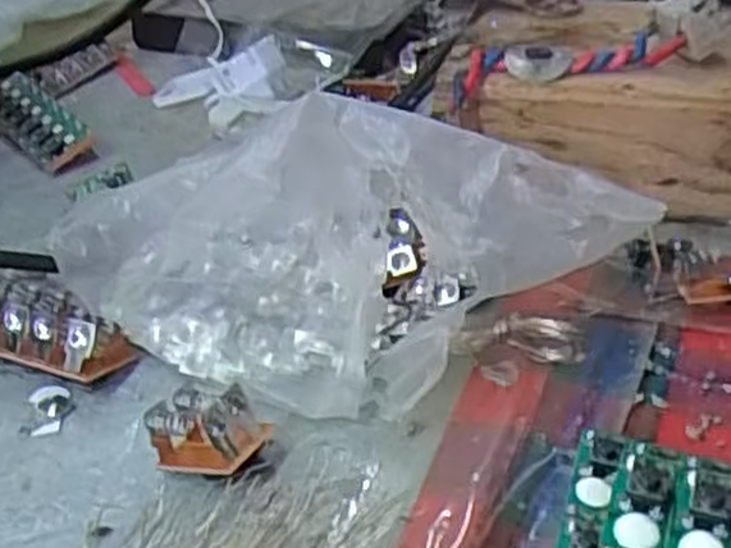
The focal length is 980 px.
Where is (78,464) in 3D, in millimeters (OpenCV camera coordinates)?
(-65, 43, 219)

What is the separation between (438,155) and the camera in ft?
0.753

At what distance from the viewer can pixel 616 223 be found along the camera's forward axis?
0.229 m

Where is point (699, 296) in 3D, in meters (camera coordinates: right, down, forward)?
(0.083, 0.006, 0.248)

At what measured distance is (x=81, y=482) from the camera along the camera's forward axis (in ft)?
0.701

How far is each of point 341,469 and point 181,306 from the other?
0.219ft

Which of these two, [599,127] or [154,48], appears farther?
[154,48]

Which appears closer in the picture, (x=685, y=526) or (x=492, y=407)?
(x=685, y=526)

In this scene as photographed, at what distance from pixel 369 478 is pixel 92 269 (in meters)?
0.101

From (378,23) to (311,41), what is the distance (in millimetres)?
28

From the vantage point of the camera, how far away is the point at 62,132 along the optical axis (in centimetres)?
33.7

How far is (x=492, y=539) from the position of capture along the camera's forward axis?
19.3 cm

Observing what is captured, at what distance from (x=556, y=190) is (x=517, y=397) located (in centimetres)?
4.9

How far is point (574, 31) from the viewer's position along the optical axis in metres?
0.316

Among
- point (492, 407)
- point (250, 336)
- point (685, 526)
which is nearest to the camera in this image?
point (685, 526)

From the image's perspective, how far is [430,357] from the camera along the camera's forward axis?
0.218 metres

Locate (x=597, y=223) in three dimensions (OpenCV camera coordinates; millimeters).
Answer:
(54, -12, 228)

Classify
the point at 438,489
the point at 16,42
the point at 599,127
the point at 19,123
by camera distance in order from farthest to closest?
the point at 16,42 > the point at 19,123 > the point at 599,127 > the point at 438,489

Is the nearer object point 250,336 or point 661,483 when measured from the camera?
point 661,483

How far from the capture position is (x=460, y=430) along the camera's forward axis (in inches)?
8.53

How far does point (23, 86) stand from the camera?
1.204ft

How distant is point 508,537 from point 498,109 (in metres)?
0.138

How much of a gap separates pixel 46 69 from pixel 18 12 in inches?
1.06
